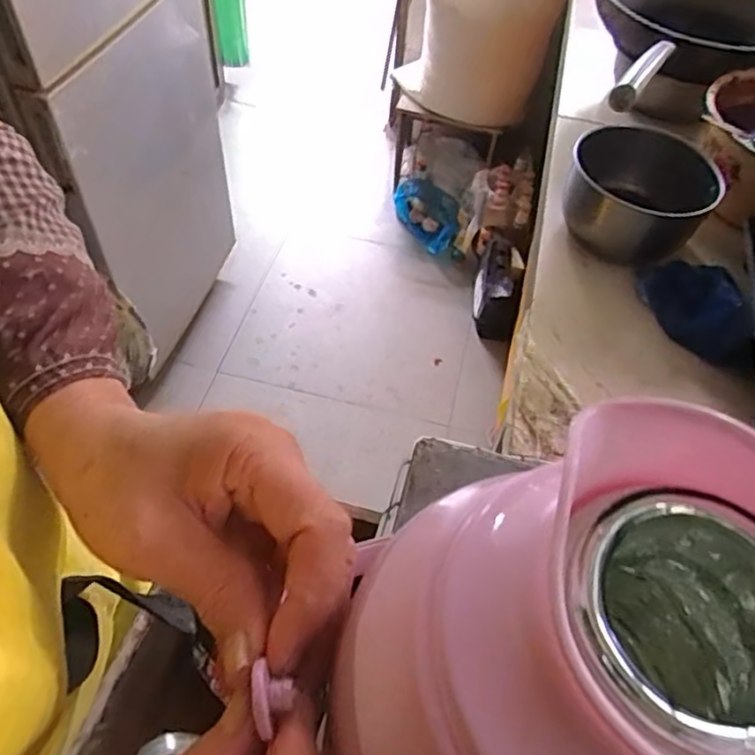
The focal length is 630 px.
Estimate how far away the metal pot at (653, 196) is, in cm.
73.7
